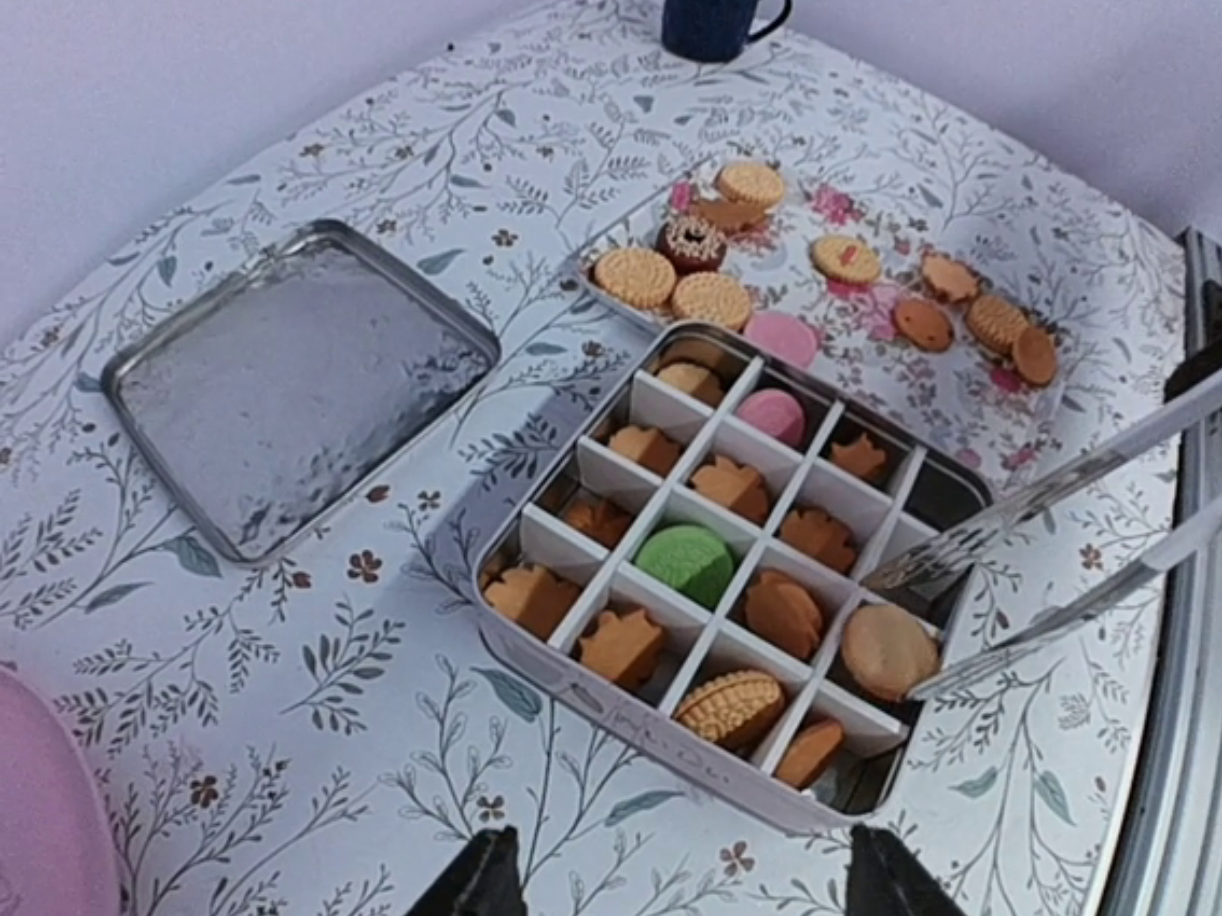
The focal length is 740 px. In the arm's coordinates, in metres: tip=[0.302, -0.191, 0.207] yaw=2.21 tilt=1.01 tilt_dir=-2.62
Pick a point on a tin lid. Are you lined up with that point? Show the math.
Tin lid: pixel (289, 382)
Where the gripper would land if lowered vertically: (597, 884)
Error right in the image: about -0.183 m
Error up in the image: about 0.233 m
Image right, in the arm's axes = (cos(yaw), sin(yaw)) = (cos(2.21), sin(2.21)) = (-0.597, 0.803)
Image up, in the arm's axes = (-sin(yaw), cos(yaw)) = (-0.803, -0.597)
Move = error right * image right + error up * image up = -0.183 * (-0.597, 0.803) + 0.233 * (-0.803, -0.597) = (-0.078, -0.286) m
Target = tip + move = (0.302, -0.191) + (-0.078, -0.286) = (0.224, -0.477) m
Distance to move = sqrt((-0.078)^2 + (-0.286)^2) = 0.296 m
Lined up (within 0.02 m)? 0.296 >= 0.02, so no
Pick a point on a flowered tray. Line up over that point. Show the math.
Flowered tray: pixel (960, 399)
Where the gripper would land if lowered vertically: (597, 884)
Error right in the image: about 0.207 m
Error up in the image: about 0.270 m
Image right, in the arm's axes = (cos(yaw), sin(yaw)) = (cos(2.21), sin(2.21)) = (-0.597, 0.803)
Image up, in the arm's axes = (-sin(yaw), cos(yaw)) = (-0.803, -0.597)
Move = error right * image right + error up * image up = 0.207 * (-0.597, 0.803) + 0.270 * (-0.803, -0.597) = (-0.340, 0.005) m
Target = tip + move = (0.302, -0.191) + (-0.340, 0.005) = (-0.038, -0.186) m
Distance to move = sqrt((-0.340)^2 + 0.005^2) = 0.340 m
Already lined up (within 0.02 m)? 0.340 >= 0.02, so no
